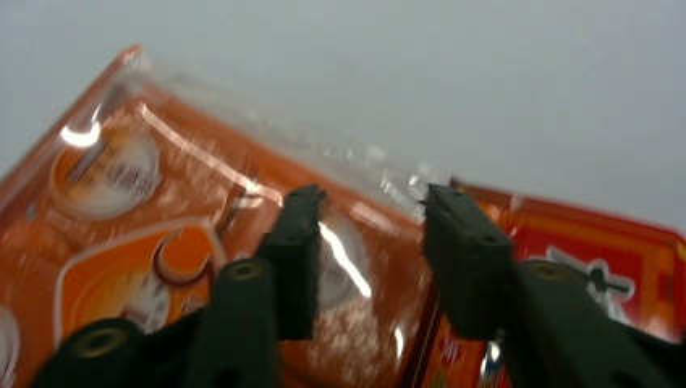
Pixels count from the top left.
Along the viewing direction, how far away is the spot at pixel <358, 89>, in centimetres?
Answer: 17.6 cm.
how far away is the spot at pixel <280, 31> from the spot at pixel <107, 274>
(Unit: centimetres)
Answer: 14.3 cm.
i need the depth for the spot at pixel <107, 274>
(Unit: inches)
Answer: 5.4 in.
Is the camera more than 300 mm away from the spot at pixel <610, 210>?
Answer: Nope.
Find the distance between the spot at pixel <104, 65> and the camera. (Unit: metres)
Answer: 0.177 m.
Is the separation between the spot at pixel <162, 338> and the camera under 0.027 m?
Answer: Nope.
